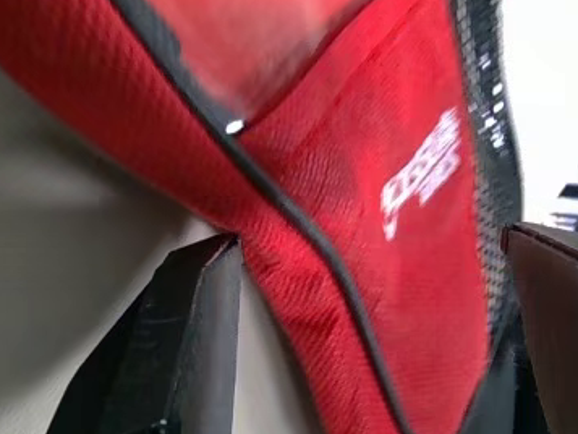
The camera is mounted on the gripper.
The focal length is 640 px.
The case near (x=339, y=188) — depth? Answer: 117 millimetres
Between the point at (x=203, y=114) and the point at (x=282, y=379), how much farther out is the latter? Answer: 60 millimetres
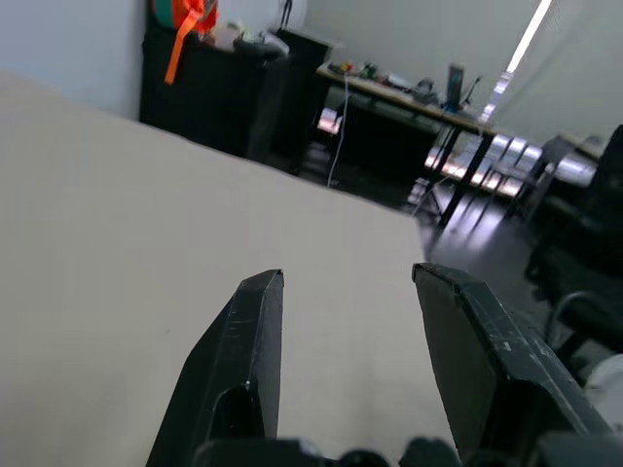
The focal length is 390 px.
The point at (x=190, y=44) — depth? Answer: 1020 millimetres
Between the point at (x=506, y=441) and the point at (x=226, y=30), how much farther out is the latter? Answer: 996 millimetres
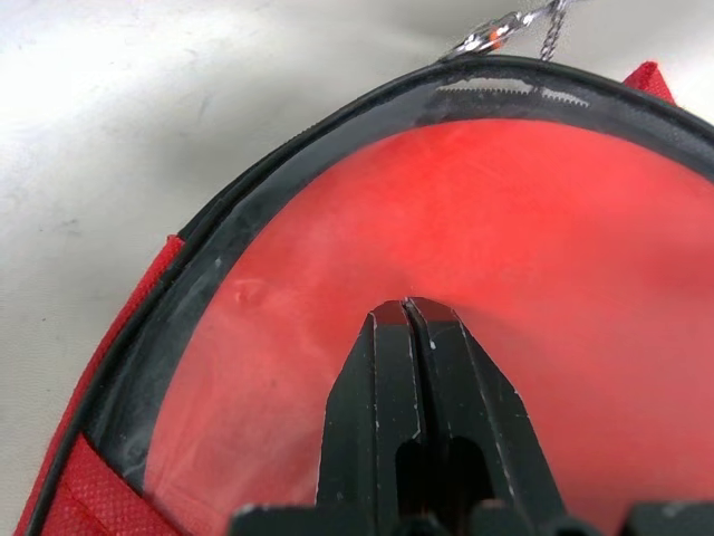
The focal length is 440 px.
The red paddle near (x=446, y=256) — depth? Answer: 111 millimetres
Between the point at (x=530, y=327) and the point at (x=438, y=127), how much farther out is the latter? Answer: 21 millimetres
